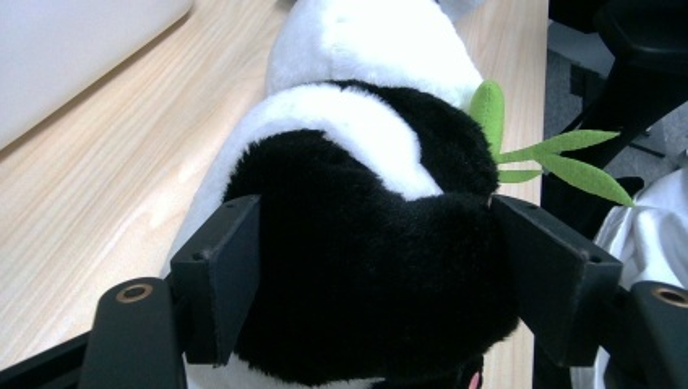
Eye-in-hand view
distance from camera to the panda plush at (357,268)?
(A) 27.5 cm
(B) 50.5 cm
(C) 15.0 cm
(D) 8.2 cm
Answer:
(D) 8.2 cm
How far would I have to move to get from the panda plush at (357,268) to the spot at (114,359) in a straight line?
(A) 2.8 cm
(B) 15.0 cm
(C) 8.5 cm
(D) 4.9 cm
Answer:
(D) 4.9 cm
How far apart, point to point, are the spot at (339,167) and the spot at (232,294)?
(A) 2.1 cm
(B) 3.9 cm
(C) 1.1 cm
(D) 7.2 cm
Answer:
(B) 3.9 cm
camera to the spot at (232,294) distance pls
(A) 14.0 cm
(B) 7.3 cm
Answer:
(B) 7.3 cm
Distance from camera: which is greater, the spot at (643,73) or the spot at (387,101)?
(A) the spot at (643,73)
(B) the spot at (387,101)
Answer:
(A) the spot at (643,73)
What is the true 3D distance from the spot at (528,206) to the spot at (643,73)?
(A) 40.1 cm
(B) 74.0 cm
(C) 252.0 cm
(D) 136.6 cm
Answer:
(A) 40.1 cm
